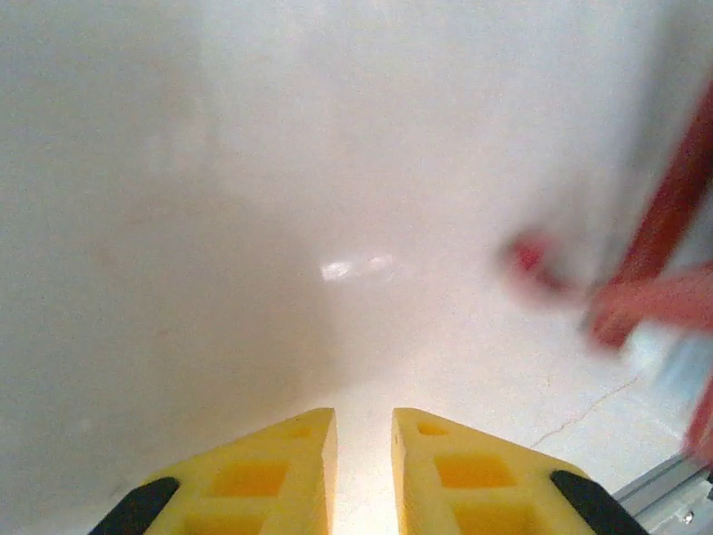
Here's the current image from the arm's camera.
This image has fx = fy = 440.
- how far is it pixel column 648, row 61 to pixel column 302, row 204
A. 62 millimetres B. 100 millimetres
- B.
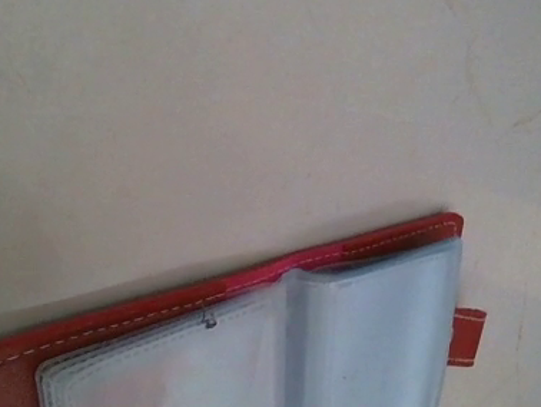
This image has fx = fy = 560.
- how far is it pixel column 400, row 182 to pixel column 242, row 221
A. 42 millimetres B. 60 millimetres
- B.
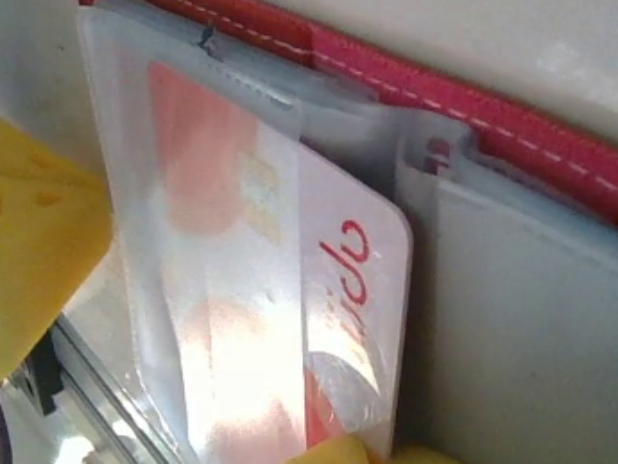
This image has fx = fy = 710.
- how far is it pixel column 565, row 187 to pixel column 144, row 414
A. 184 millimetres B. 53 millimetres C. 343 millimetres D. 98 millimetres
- A.
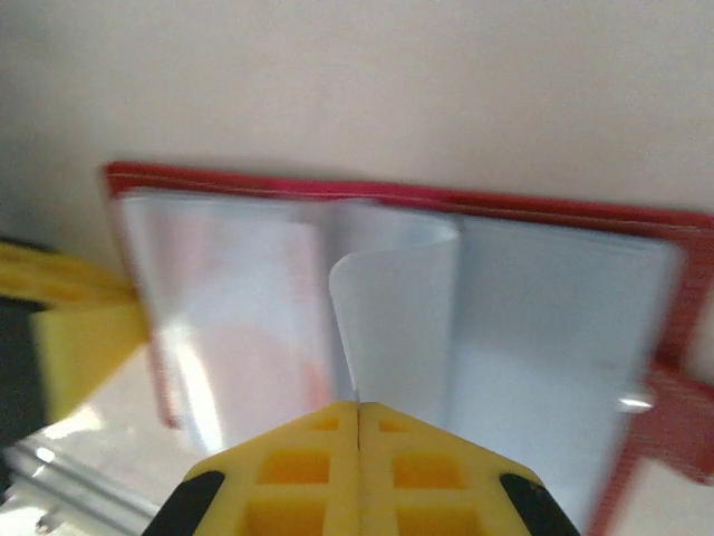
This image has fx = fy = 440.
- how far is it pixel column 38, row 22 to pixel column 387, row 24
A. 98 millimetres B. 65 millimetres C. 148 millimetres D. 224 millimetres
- A.
